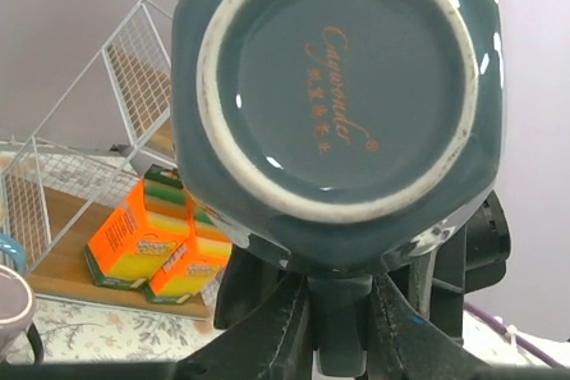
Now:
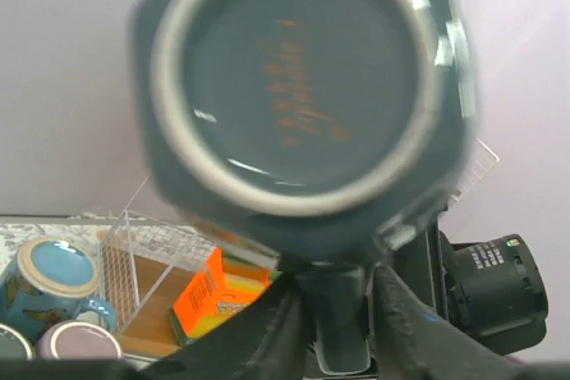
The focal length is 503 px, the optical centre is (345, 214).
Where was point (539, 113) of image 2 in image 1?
hidden
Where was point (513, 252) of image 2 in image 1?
moved
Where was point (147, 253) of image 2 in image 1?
[58, 185]
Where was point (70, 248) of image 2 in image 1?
out of view
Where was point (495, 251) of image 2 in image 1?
moved
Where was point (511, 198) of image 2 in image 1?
hidden
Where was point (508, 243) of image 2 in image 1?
moved
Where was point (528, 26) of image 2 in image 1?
out of view
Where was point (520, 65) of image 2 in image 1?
hidden
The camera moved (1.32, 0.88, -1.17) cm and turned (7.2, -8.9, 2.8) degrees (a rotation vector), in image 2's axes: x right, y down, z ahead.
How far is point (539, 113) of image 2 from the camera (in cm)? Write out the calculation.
Match in image 1: hidden, so can't triangulate
Estimated depth ≈ 78.4 cm
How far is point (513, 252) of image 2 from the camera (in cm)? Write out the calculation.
Match in image 1: it moved, so can't triangulate
Estimated depth ≈ 29.9 cm
